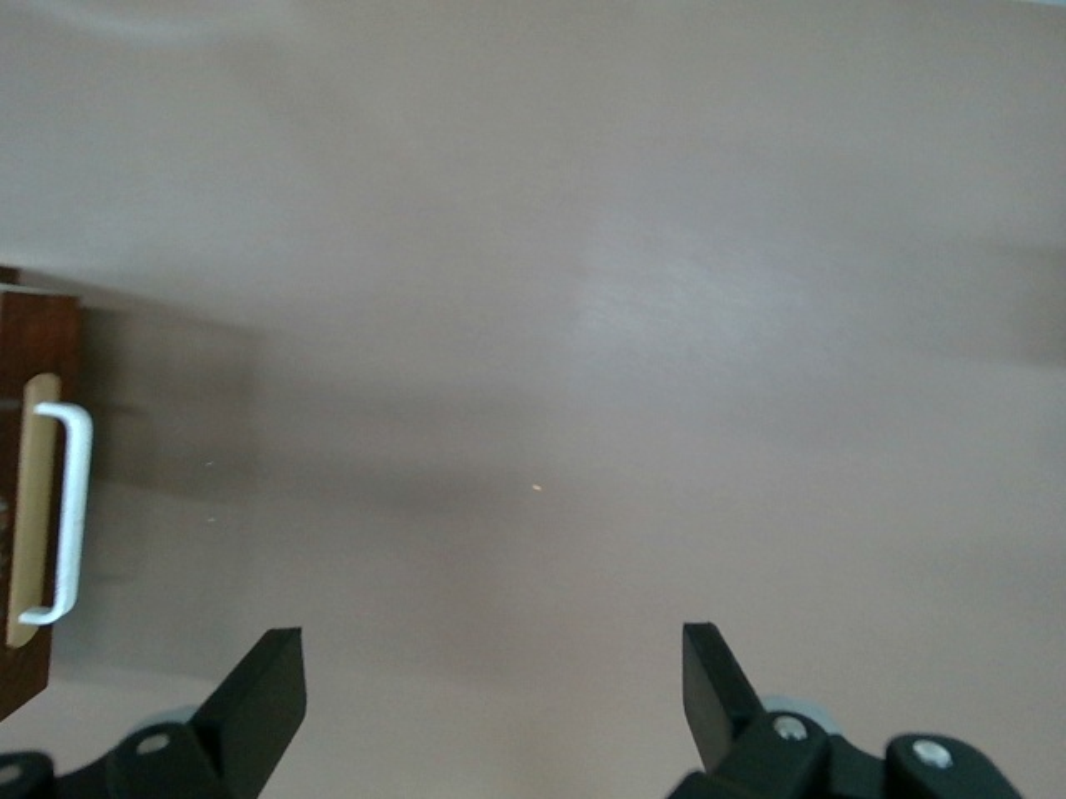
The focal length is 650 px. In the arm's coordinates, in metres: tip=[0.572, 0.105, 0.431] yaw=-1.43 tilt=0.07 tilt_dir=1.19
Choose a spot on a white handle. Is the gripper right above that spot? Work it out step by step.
White handle: at (75, 420)
Where the gripper would land: (550, 429)
Offset right in the picture ≈ -0.340 m
Offset up in the picture ≈ 0.026 m
Picture right, in the arm's axes = (cos(yaw), sin(yaw)) = (cos(-1.43), sin(-1.43)) = (0.140, -0.990)
Picture up, in the arm's axes = (-sin(yaw), cos(yaw)) = (0.990, 0.140)
Move = offset right * picture right + offset up * picture up = -0.340 * (0.140, -0.990) + 0.026 * (0.990, 0.140) = (-0.022, 0.340) m
New position = tip + move = (0.572, 0.105) + (-0.022, 0.340) = (0.550, 0.445) m
Length of the move = sqrt((-0.022)^2 + 0.340^2) = 0.341 m
Lined up (within 0.02 m)? 0.341 >= 0.02, so no
